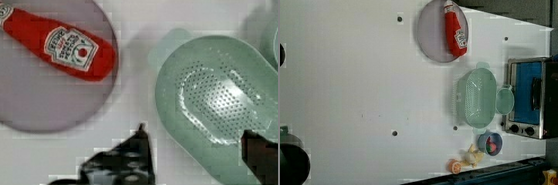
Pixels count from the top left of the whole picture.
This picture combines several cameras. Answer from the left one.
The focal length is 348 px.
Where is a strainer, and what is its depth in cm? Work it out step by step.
Pixel: (230, 118)
Opposite edges: (186, 149), (272, 69)
Size in pixels = √((272 − 186)² + (149 − 69)²) = 117 px
True size ≈ 17.6 cm
Distance from the camera = focal length × true size ÷ size in pixels = 348 × 17.6 ÷ 117 = 52.3 cm
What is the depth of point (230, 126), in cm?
55.7
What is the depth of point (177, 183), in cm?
59.1
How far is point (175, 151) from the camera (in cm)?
59.1
